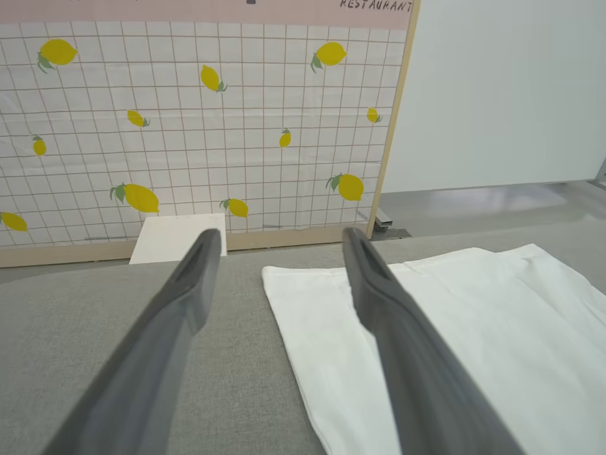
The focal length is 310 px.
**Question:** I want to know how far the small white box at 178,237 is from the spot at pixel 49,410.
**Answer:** 573 mm

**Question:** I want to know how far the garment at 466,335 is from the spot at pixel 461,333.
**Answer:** 4 mm

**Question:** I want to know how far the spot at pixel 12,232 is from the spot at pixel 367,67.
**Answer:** 1020 mm

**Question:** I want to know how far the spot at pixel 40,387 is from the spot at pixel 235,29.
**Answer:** 687 mm

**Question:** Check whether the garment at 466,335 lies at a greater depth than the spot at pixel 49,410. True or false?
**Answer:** true

